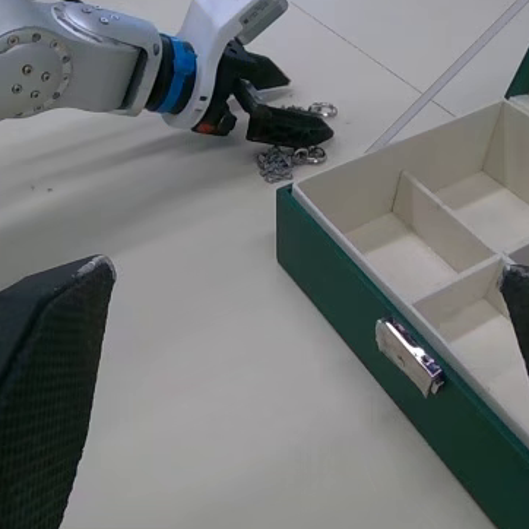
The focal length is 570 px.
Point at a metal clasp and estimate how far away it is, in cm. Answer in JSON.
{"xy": [396, 341], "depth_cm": 23.8}
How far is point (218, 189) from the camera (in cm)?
39.0
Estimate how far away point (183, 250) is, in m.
0.349
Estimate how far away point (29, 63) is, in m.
0.298
